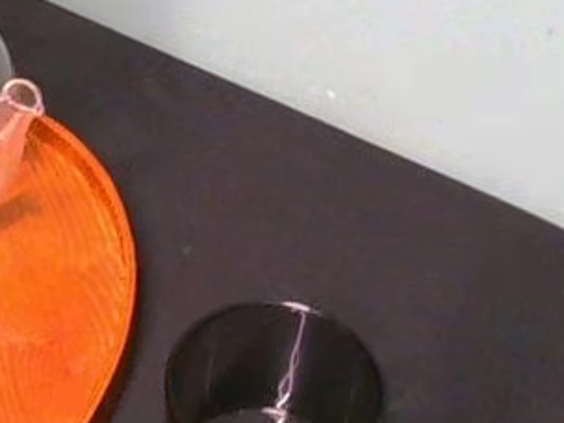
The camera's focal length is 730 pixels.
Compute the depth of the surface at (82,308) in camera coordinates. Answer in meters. I'd estimate 0.29 meters.
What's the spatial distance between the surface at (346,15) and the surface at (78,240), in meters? Roughly 0.18 meters.
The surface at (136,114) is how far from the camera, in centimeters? That's 42 centimeters.
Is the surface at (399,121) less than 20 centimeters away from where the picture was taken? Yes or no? No.
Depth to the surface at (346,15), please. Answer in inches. It's 16 inches away.
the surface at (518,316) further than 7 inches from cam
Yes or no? Yes.
